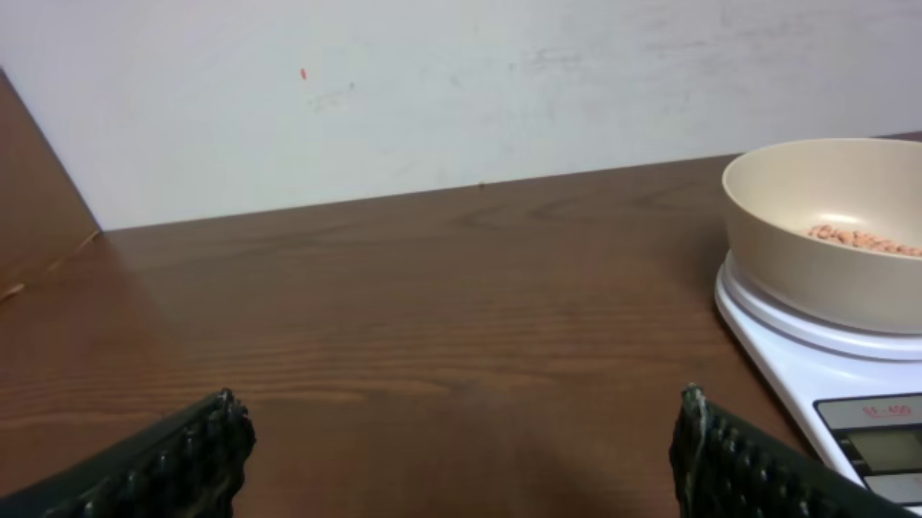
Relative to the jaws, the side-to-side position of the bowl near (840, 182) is 10.8in right.
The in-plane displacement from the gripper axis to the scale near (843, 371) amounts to 8.4in right and 3.9in down.
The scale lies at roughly 10.2in from the camera.
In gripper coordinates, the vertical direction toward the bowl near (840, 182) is down.
